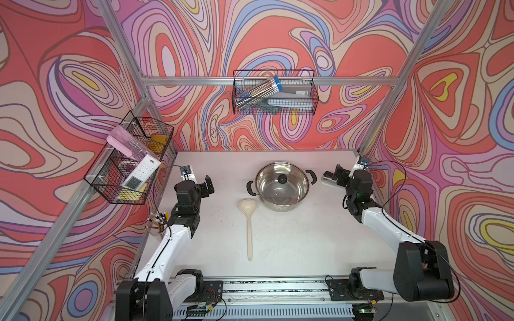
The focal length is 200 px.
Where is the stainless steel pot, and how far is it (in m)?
(279, 186), 1.059 m
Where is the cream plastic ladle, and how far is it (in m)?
(249, 206), 0.946 m
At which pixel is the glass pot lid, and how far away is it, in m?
(281, 183), 0.915 m
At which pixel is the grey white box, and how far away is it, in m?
(292, 96), 0.896 m
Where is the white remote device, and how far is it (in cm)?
(147, 166), 69.5 cm
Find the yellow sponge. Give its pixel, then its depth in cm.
(129, 195), 66.3 cm
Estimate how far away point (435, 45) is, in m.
0.750
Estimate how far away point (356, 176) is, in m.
0.665
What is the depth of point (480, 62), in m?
0.590
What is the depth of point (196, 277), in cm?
64.6
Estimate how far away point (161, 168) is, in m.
1.121
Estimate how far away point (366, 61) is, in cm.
87.2
